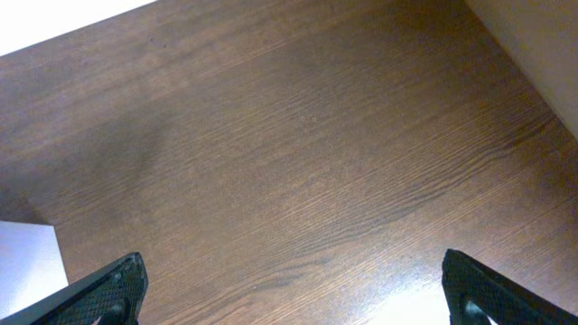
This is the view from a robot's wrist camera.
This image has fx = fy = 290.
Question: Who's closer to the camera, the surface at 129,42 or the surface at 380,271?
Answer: The surface at 380,271.

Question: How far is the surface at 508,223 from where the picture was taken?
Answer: 356 mm.

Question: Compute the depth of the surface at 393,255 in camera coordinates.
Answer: 338 mm.

